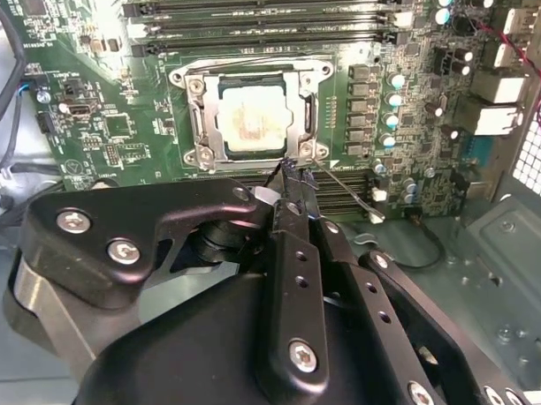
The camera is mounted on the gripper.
1. Work out whether the surface at x=524, y=290 or the surface at x=122, y=81 is the more distant one.
The surface at x=122, y=81.
2. Seen from the camera, which is farther off, the surface at x=348, y=105 or the surface at x=321, y=339?
The surface at x=348, y=105.
3. Which is closer: the surface at x=29, y=41, the surface at x=400, y=201?
The surface at x=29, y=41.
4. What is the true 3D distance from the surface at x=321, y=339 to the surface at x=29, y=41?
Around 0.240 m.
5. What's the length of the vector from the surface at x=348, y=105 to the surface at x=400, y=201?
Around 0.092 m.
6. Can you tell if the surface at x=369, y=181 is more than 0.1 m away from the camera? Return a boolean.
True
7. How far off is the surface at x=122, y=81 from the surface at x=524, y=290?
Around 0.262 m.
